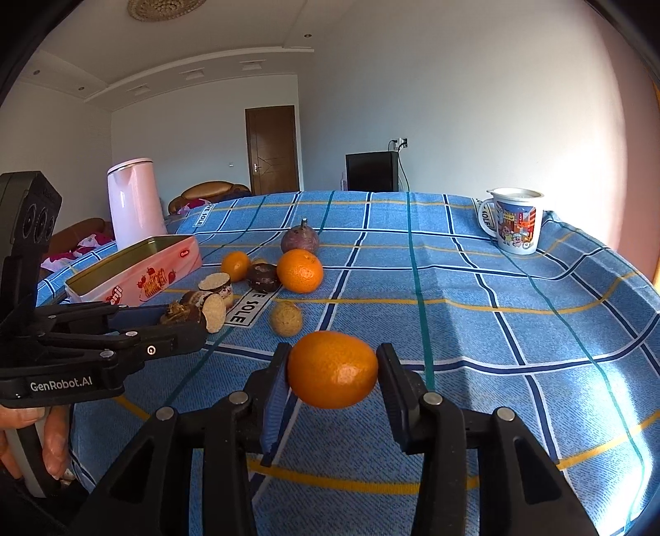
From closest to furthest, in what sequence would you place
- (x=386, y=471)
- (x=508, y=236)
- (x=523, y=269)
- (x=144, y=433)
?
(x=144, y=433), (x=386, y=471), (x=523, y=269), (x=508, y=236)

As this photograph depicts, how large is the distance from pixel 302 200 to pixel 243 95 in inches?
175.89

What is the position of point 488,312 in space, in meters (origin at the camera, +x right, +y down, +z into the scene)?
(0.140, 0.026, 0.197)

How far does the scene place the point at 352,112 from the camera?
2.13m

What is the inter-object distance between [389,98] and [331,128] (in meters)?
1.32

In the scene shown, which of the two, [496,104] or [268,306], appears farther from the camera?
[496,104]

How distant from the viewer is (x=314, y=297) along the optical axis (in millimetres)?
242

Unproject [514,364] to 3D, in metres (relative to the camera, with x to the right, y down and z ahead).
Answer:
(0.128, 0.057, 0.140)

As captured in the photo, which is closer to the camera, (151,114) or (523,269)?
(523,269)

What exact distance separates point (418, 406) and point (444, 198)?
475 millimetres

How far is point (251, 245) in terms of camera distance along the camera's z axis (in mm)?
407

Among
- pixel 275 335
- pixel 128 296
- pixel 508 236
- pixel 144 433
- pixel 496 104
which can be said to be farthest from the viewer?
pixel 496 104

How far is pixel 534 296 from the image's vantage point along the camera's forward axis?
214 millimetres

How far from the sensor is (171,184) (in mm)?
3457

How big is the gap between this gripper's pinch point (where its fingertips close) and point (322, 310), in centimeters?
9.4

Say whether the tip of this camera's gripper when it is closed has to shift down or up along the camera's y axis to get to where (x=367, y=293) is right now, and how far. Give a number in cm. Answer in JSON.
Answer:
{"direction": "up", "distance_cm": 2.7}

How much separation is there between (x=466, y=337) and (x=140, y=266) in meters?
0.34

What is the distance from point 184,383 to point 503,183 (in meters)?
1.36

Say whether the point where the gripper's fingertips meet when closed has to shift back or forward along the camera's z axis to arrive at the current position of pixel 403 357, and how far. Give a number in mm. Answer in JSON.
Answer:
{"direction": "forward", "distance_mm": 29}

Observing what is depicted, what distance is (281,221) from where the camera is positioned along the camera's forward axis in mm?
484

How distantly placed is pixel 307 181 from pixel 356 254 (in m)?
4.13

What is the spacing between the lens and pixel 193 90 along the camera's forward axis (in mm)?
2908

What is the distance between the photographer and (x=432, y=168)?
1416 millimetres

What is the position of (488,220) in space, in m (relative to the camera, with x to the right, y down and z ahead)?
(0.292, -0.120, 0.403)

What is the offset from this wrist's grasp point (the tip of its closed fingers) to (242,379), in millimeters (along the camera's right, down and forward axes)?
(-60, 26, 20)

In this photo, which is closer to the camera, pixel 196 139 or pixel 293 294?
pixel 293 294

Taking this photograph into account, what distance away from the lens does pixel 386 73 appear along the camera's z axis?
1451 millimetres
